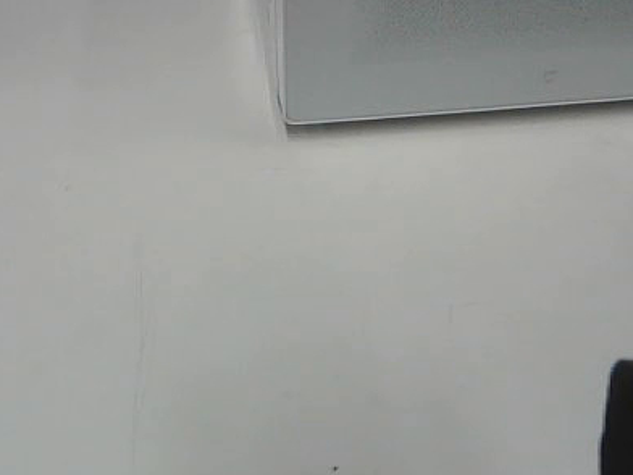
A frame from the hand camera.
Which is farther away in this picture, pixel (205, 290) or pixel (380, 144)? Pixel (380, 144)
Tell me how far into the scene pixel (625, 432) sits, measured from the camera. 11.6 cm
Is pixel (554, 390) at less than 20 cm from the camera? No
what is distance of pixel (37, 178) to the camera 51.2 cm
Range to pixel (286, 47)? 47.6 cm
